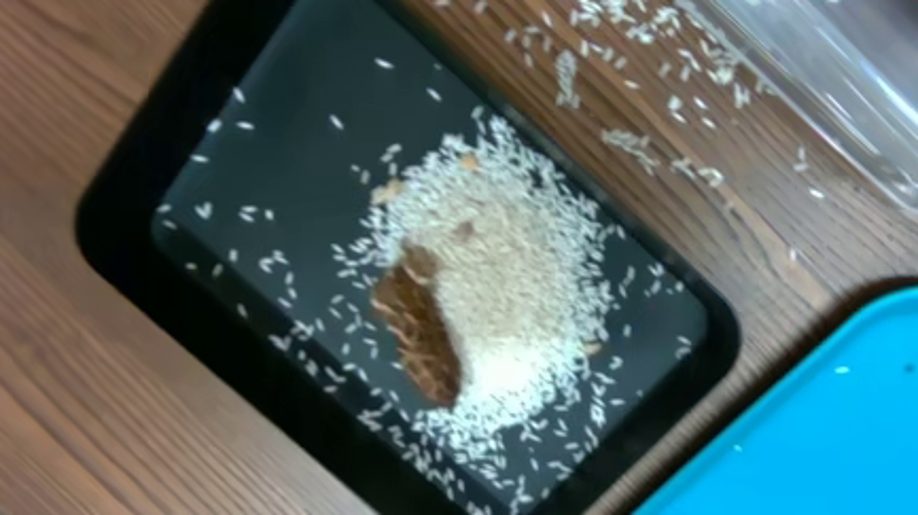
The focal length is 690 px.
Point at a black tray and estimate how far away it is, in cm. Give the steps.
Location: (242, 193)
Edge pixels: (169, 67), (620, 472)
Size in the image = sqrt((620 - 169)^2 + (472 - 67)^2) = 606 px
Actual size ≈ 27.2 cm
Depth = focal length * actual size / size in the image = 690 * 27.2 / 606 = 31.0 cm
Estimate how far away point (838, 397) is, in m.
0.330
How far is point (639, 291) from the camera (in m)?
0.330
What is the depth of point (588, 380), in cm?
34.3
